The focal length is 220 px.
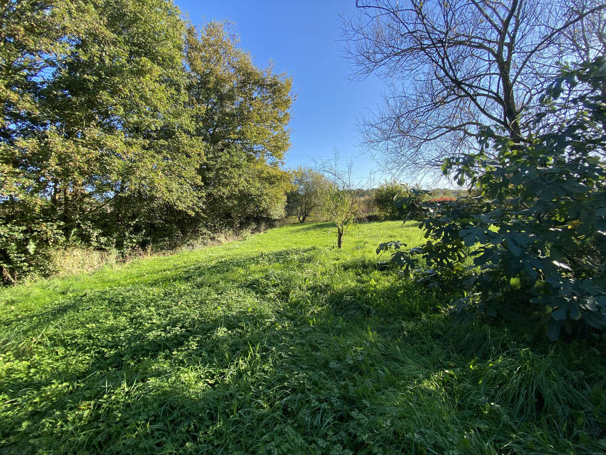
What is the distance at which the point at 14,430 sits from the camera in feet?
4.83

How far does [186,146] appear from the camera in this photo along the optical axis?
1004cm

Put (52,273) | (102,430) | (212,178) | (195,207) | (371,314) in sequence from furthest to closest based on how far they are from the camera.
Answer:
(212,178) → (195,207) → (52,273) → (371,314) → (102,430)

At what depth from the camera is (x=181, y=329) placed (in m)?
2.65

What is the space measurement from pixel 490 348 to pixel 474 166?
6.38 feet

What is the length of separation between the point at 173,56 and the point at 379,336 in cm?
1297

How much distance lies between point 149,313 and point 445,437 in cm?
350

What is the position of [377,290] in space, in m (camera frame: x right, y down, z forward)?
(1.20, 1.01, 3.47)

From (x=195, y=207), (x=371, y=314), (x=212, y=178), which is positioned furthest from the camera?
(x=212, y=178)

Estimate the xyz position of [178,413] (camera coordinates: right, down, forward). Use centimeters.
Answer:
(-91, 135, 156)

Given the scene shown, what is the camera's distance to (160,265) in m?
6.76

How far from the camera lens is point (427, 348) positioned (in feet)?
7.11

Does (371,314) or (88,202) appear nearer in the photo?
(371,314)

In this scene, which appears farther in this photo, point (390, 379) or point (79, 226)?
point (79, 226)

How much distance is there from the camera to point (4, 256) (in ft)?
19.9

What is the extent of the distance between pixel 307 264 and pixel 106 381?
3.86 m

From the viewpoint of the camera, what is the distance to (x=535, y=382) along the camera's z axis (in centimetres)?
156

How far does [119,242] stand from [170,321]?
31.0 ft

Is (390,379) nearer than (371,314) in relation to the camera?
Yes

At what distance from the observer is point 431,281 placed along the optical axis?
331 centimetres

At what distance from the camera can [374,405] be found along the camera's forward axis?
5.06 ft

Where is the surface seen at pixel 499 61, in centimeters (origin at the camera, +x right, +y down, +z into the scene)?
(329, -278, 360)

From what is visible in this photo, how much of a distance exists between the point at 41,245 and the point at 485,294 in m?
10.7
